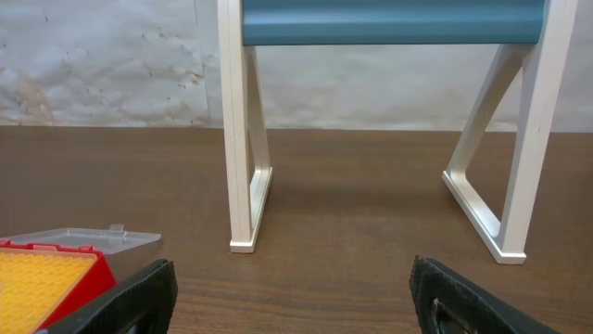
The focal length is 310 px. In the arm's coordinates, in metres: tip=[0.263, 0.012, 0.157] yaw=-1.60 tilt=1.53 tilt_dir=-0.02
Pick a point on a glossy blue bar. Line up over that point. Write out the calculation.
Glossy blue bar: at (283, 22)
Where the gripper would land: below the picture
Gap right in the picture ≈ -0.015 m
Gap up in the picture ≈ 0.233 m
Picture right, in the arm's axes = (cos(yaw), sin(yaw)) = (cos(-1.60), sin(-1.60)) = (-0.029, -1.000)
Picture up, in the arm's axes = (-sin(yaw), cos(yaw)) = (1.000, -0.029)
Move = gap right × picture right + gap up × picture up = -0.015 × (-0.029, -1.000) + 0.233 × (1.000, -0.029) = (0.233, 0.008) m
New position = tip + move = (0.263, 0.012) + (0.233, 0.008) = (0.496, 0.020) m
Length of the move = √(0.233² + 0.008²) = 0.233 m
Already lined up (within 0.02 m)? 0.233 ≥ 0.02, so no
